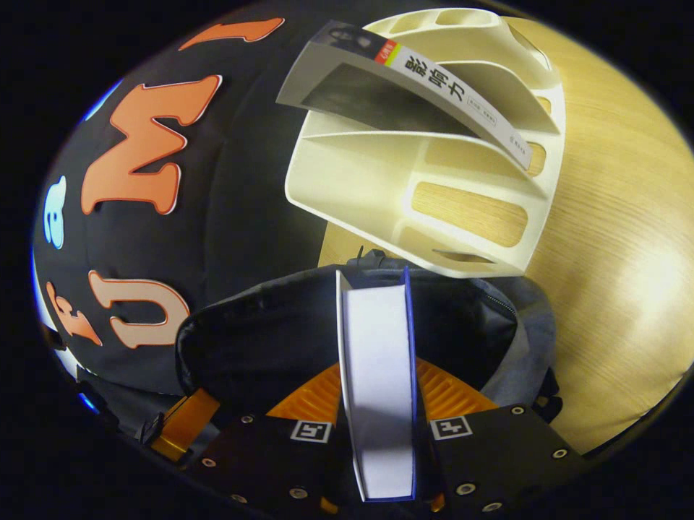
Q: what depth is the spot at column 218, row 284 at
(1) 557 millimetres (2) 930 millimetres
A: (1) 557 millimetres
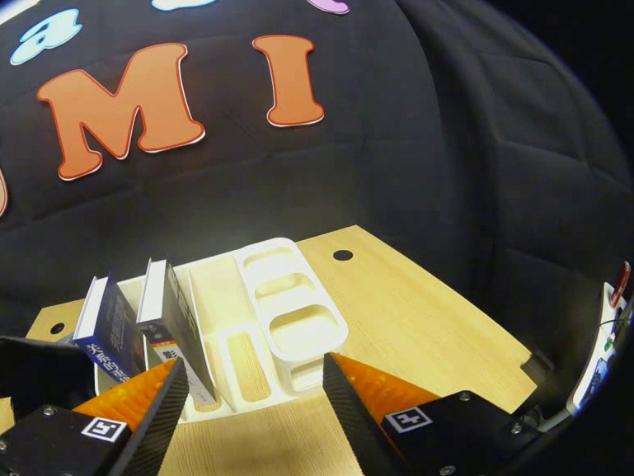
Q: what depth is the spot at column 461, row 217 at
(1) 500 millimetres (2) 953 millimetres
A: (2) 953 millimetres
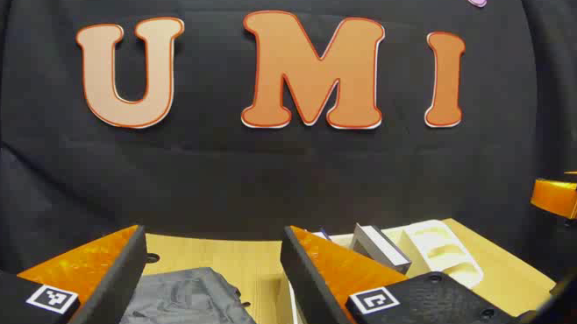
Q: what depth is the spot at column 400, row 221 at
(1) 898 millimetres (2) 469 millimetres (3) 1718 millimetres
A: (1) 898 millimetres
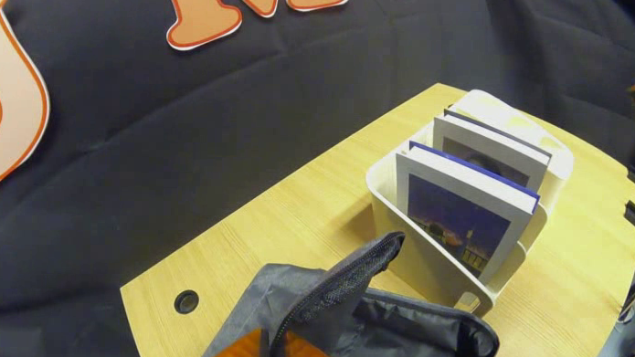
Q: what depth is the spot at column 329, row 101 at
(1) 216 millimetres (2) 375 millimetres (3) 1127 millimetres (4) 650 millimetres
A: (4) 650 millimetres
